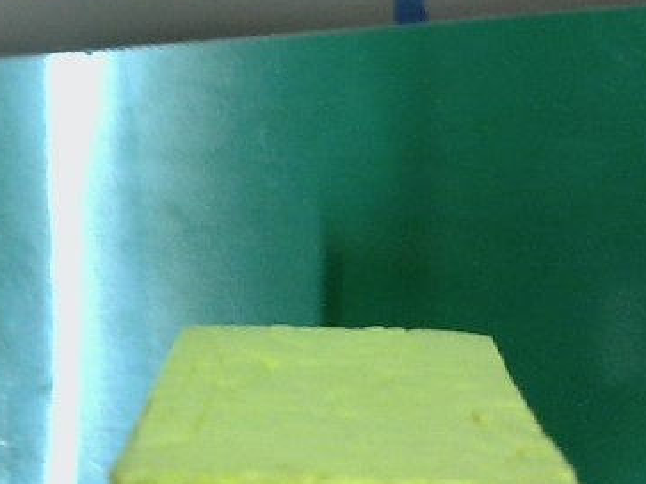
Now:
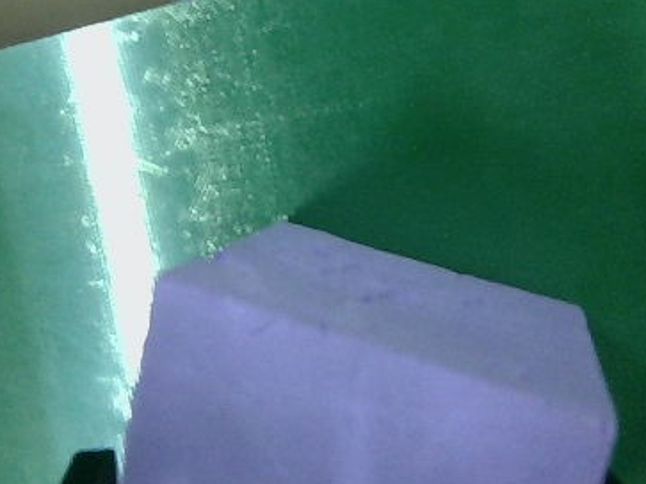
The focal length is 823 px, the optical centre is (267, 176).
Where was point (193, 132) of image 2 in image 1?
moved
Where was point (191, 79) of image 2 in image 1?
moved
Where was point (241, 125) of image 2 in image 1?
moved
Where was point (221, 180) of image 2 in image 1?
moved
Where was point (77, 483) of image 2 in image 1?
on the gripper
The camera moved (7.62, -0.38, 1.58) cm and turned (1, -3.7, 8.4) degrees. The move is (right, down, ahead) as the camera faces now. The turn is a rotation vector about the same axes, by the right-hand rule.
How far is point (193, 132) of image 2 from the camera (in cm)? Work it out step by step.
Same point in image 1: it moved, so can't triangulate
Estimated depth: about 16.2 cm
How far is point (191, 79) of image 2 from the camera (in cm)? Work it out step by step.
Same point in image 1: it moved, so can't triangulate
Estimated depth: about 16.0 cm
